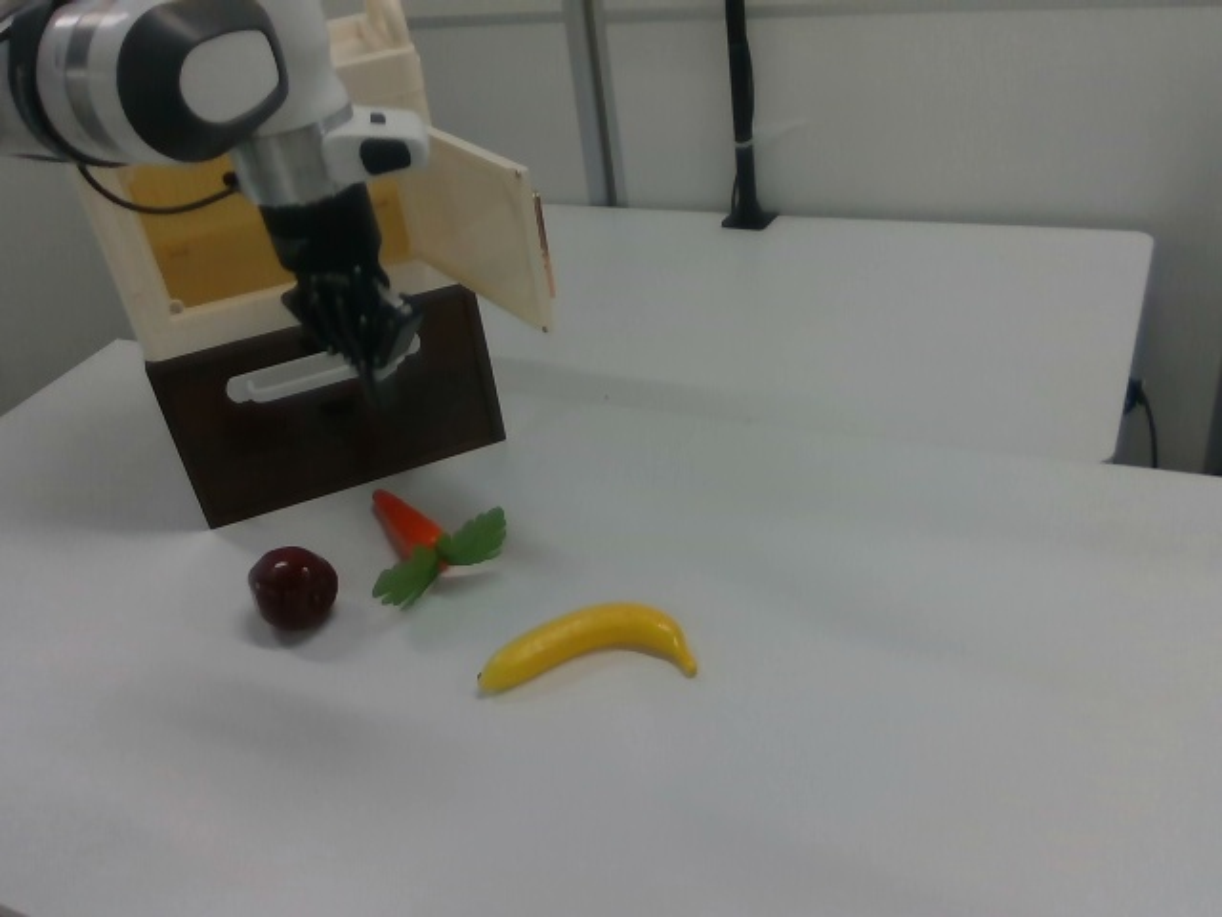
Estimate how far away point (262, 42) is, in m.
0.682
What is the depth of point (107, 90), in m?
0.640
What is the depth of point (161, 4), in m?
0.646
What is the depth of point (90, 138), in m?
0.675
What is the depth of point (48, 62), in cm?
66.1
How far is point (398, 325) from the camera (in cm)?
81.6
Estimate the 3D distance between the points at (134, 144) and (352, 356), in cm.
24.6
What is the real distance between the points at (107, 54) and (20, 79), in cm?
8.0
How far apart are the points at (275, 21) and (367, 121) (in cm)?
9.0
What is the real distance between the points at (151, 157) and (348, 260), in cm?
15.9
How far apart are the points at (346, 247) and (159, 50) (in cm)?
19.0
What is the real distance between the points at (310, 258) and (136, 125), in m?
0.166
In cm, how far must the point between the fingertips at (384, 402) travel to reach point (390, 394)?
1.7
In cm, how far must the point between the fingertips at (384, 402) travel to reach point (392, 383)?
2.3
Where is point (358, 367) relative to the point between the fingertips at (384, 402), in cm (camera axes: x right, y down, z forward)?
-1.6, -2.5, -2.2
